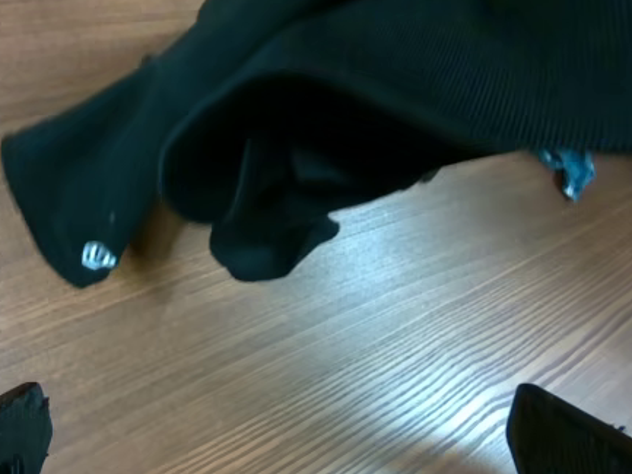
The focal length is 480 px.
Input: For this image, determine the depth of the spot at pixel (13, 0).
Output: approx. 34.5 centimeters
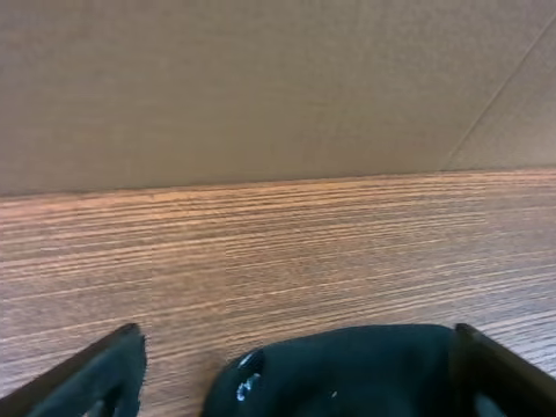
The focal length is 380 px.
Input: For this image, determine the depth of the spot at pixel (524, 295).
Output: approx. 18.4 centimeters
